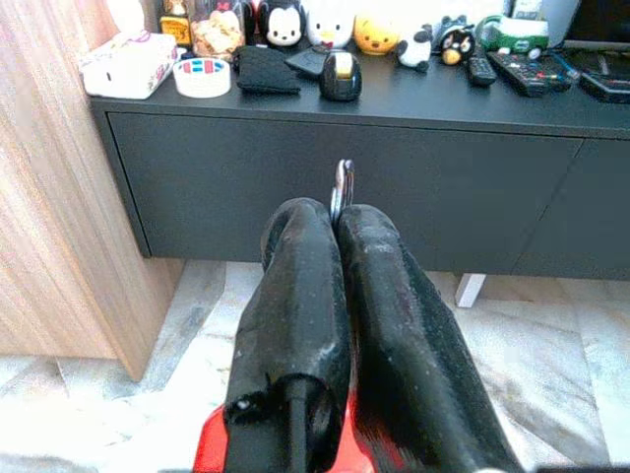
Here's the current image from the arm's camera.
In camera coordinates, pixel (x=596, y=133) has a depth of 625 mm.
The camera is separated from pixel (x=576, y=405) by 846 mm.
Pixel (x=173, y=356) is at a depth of 902 mm.
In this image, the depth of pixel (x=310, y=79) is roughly 709 mm.
